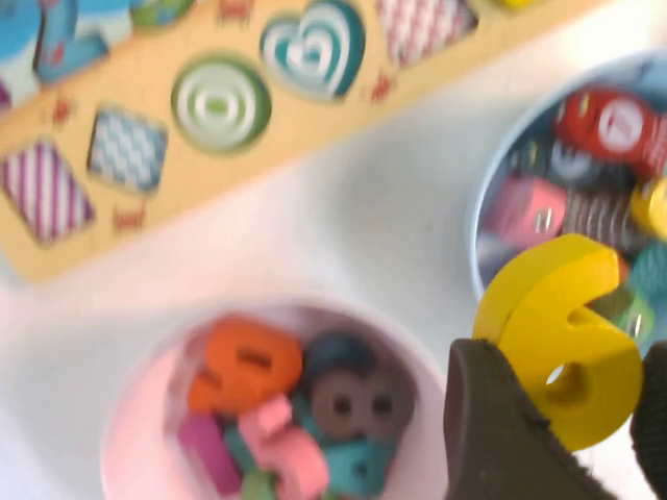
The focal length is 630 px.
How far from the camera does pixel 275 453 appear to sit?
217 mm

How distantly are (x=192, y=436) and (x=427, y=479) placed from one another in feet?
0.29

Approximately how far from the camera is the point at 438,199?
24.2 centimetres

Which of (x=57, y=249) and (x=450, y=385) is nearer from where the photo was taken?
(x=450, y=385)

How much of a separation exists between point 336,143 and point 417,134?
3.1 cm

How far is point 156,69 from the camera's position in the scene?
8.75 inches

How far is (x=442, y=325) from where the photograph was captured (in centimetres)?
25.2

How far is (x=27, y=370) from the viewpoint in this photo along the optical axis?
24.4cm

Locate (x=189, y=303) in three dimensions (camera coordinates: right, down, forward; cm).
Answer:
(-5.6, 1.8, 24.4)

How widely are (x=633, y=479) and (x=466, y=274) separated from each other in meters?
0.12

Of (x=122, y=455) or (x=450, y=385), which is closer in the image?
(x=450, y=385)

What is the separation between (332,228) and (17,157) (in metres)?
0.12

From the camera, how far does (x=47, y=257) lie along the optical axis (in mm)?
232

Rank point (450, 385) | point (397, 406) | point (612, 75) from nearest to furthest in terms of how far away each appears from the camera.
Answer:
1. point (450, 385)
2. point (612, 75)
3. point (397, 406)

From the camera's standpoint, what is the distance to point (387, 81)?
9.03 inches

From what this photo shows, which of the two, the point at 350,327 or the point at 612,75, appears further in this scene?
the point at 350,327

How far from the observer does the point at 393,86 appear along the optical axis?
23.0cm

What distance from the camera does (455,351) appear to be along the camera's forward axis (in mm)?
114

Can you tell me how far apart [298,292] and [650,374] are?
0.15m

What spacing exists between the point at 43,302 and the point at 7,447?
61mm

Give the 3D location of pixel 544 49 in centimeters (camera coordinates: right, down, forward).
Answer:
(7.7, -7.6, 23.4)

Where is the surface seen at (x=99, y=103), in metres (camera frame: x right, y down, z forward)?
(-0.082, -0.053, 0.223)

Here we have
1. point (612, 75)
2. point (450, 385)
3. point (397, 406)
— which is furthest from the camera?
point (397, 406)
